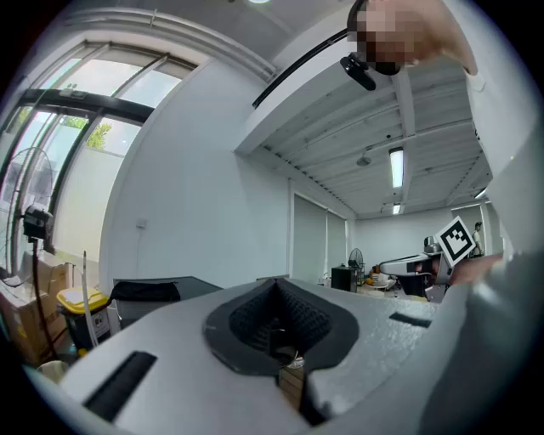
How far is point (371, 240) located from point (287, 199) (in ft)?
15.327

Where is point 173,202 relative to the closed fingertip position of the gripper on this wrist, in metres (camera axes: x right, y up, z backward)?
(-1.003, 0.187, -0.985)

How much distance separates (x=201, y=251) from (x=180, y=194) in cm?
63.1

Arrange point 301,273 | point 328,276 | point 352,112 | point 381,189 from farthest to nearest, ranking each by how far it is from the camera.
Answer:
point 328,276
point 381,189
point 301,273
point 352,112

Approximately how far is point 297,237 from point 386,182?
8.300 feet

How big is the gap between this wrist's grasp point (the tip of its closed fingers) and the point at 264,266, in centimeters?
176.5

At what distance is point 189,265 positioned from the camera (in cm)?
111.9

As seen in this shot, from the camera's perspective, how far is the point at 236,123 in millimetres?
1723

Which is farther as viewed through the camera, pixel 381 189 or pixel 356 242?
pixel 356 242

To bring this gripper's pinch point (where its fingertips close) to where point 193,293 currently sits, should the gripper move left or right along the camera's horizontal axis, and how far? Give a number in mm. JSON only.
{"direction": "left", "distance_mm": 457}

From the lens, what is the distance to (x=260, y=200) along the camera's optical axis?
1.859 metres

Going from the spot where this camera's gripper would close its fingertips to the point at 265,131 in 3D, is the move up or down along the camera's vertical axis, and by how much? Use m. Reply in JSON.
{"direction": "up", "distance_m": 1.020}

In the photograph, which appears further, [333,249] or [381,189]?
[333,249]

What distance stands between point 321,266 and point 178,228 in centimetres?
328.6

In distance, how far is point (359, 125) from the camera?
127.5 cm

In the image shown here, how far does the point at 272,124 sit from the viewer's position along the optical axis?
1210 mm

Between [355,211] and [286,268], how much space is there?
4.424m

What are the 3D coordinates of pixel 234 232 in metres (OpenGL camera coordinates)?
(-0.473, -0.200, -1.512)

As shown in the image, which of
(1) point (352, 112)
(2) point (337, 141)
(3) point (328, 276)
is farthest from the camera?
(3) point (328, 276)

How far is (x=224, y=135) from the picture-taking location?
5.151 feet

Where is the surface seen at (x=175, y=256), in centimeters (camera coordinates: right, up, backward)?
(-94.7, -39.1, -104.0)

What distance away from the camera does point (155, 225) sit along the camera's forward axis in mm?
958

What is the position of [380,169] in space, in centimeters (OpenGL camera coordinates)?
(215.1, 93.6, -205.1)

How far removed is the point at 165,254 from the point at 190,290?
0.657 m

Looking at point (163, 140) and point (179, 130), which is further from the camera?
point (179, 130)

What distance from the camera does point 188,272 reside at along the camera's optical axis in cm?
109.3

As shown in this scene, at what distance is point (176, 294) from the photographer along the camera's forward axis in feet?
1.645
